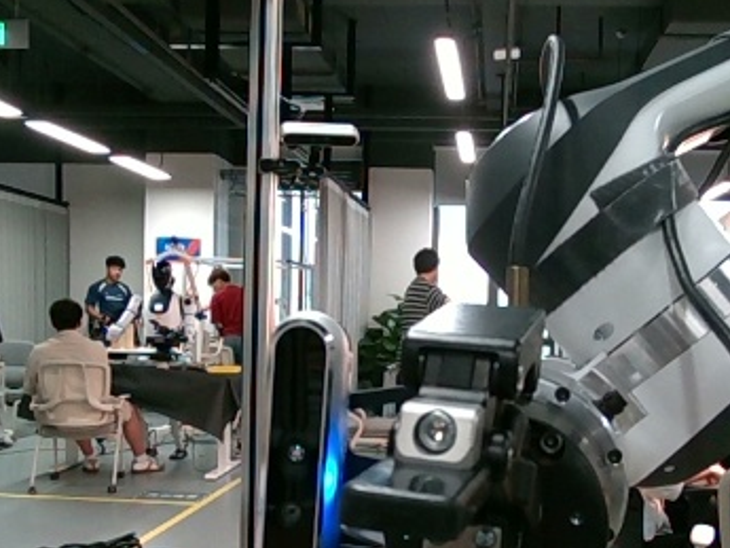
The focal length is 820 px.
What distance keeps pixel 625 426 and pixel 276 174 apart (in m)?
1.13

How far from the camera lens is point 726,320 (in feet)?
1.10

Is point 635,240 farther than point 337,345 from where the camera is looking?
Yes

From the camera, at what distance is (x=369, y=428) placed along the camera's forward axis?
0.852 feet

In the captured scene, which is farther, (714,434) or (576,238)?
(576,238)

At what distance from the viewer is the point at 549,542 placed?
28.8cm

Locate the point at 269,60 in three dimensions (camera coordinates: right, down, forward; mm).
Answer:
(-153, -347, 1417)

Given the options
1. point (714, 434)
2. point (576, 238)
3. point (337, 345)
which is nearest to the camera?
point (337, 345)

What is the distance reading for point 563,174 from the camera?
0.38m

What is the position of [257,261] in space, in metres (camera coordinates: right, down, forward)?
(-0.179, -0.018, 1.413)

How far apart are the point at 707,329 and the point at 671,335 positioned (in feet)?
0.05

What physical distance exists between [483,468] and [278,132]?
125.5 centimetres

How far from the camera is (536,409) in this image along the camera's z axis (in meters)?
0.29

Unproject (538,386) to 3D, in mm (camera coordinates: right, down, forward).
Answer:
(65, 42, 303)

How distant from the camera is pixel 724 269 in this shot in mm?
344

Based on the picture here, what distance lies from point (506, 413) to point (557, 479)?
64 millimetres

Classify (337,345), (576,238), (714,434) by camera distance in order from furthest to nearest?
(576,238) > (714,434) > (337,345)

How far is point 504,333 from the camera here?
0.24 metres

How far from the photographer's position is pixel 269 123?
1413 mm

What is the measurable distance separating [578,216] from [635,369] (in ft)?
0.24

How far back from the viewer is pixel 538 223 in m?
0.37

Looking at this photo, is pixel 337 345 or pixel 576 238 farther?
pixel 576 238

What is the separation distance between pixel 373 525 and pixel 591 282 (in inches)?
8.00
